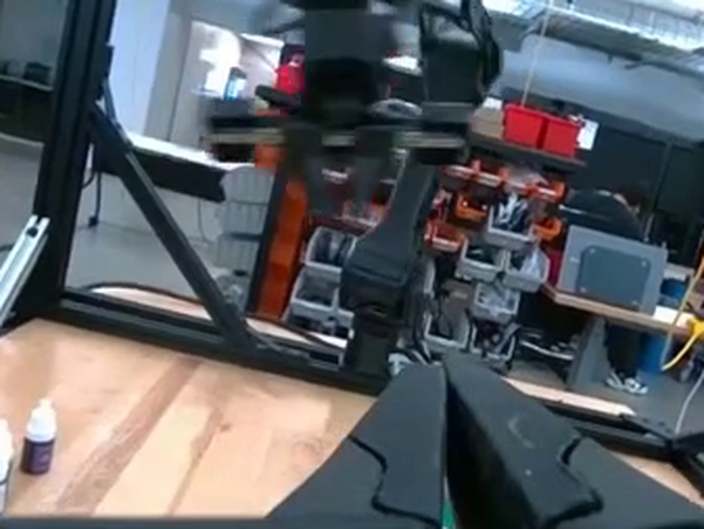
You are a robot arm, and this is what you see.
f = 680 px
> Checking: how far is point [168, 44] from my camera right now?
4.67 m.
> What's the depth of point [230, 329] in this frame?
0.73 m.
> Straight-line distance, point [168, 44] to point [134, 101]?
0.45 m.
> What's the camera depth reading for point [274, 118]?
0.45 m.
